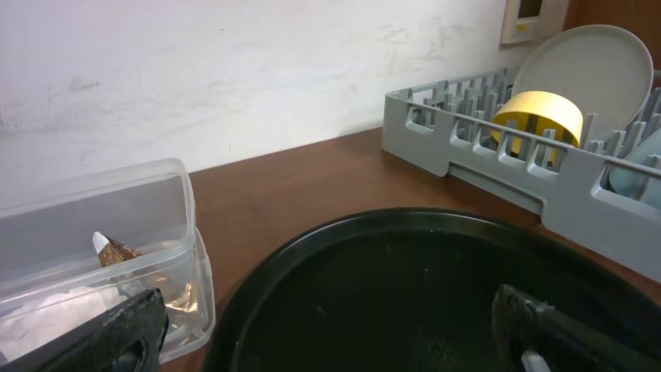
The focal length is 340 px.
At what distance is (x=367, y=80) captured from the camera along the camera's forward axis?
0.700 metres

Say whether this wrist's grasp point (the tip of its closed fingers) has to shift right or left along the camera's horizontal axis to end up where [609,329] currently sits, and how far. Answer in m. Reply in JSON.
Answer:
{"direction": "right", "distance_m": 0.232}

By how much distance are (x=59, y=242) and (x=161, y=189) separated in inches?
5.00

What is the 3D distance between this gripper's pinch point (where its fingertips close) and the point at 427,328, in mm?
229

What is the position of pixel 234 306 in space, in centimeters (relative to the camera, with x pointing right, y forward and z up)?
(-8.8, 30.6, -10.9)

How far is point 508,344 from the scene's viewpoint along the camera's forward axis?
0.087 meters

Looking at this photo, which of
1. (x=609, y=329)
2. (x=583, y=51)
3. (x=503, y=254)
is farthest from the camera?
(x=583, y=51)

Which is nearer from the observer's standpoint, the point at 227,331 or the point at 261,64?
the point at 227,331

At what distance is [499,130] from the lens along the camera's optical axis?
434 millimetres

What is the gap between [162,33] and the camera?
0.506 m

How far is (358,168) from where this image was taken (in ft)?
1.906

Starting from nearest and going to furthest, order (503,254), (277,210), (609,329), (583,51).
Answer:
(609,329), (503,254), (277,210), (583,51)

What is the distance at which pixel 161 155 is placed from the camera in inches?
22.63

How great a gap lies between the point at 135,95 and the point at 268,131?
22.5 centimetres

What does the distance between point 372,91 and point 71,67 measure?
0.520 m

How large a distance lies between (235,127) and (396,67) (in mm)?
364

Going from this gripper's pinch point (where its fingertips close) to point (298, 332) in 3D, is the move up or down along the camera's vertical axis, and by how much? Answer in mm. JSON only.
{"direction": "down", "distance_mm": 93}

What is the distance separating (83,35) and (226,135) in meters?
0.246

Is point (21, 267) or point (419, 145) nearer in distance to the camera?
point (21, 267)

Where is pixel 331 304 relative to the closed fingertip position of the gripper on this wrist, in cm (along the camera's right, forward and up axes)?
(0.0, 22.3, -7.8)

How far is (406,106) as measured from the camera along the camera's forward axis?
565 mm

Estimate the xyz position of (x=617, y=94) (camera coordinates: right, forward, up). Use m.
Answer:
(0.422, 0.490, 0.137)

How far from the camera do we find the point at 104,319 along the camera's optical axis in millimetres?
73

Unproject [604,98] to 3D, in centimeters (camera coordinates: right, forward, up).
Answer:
(41.4, 50.3, 13.4)

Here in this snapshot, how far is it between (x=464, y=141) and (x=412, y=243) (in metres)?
0.192

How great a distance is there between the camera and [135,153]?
0.555 m
